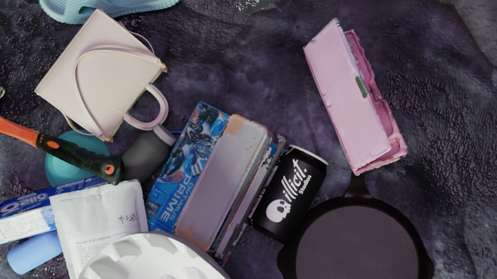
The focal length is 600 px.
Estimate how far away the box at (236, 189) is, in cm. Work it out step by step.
Edge pixels: (260, 123), (198, 247)
Real size: about 21.6 cm
Size in pixels = sqrt((260 - 198)^2 + (247 - 123)^2) = 139 px
Depth = focal length * real size / size in pixels = 600 * 21.6 / 139 = 93.2 cm
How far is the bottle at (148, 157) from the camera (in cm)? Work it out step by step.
Edge pixels: (168, 130), (123, 180)
Real size: about 11.2 cm
Size in pixels = sqrt((168 - 123)^2 + (180 - 130)^2) = 67 px
Depth = focal length * real size / size in pixels = 600 * 11.2 / 67 = 100.3 cm
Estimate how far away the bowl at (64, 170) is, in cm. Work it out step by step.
Edge pixels: (45, 155), (109, 155)
Real size: about 11.0 cm
Size in pixels = 109 - 45 = 64 px
Depth = focal length * real size / size in pixels = 600 * 11.0 / 64 = 103.1 cm
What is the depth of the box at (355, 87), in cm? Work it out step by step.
Edge pixels: (326, 24), (384, 165)
Real size: about 23.7 cm
Size in pixels = sqrt((384 - 326)^2 + (165 - 24)^2) = 152 px
Depth = focal length * real size / size in pixels = 600 * 23.7 / 152 = 93.6 cm
